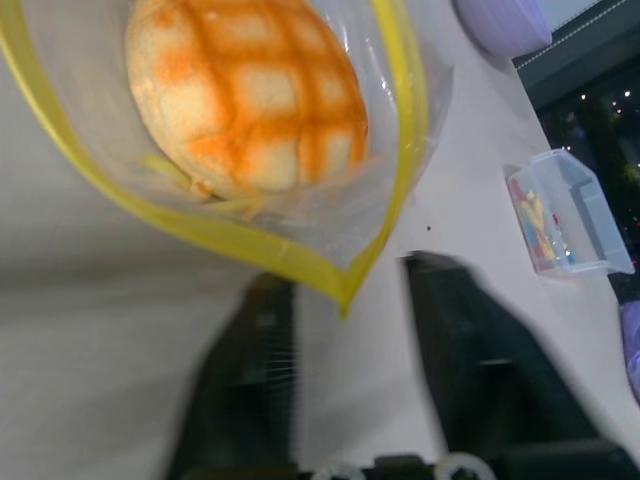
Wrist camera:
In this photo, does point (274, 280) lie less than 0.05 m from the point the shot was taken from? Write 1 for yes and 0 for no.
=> 0
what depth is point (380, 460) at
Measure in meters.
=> ~0.054 m
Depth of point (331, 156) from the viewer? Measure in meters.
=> ~0.131 m
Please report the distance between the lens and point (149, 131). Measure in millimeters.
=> ~117 mm
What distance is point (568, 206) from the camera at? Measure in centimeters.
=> ~37.7 cm
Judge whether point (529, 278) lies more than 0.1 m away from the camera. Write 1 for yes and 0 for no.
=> 1
